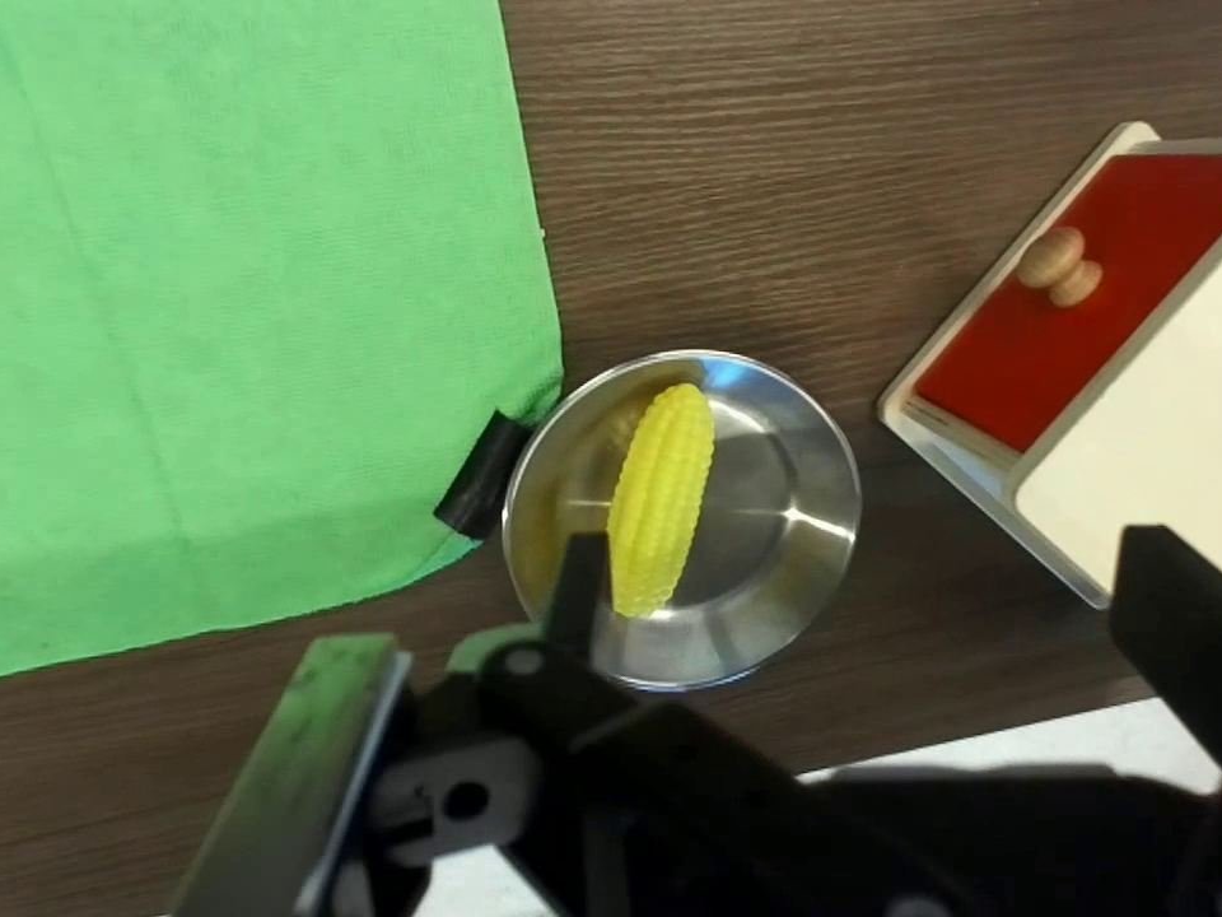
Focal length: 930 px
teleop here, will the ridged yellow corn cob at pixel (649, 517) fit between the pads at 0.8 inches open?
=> no
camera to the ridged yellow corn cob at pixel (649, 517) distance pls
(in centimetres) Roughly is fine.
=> 33
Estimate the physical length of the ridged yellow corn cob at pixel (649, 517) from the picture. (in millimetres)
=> 86
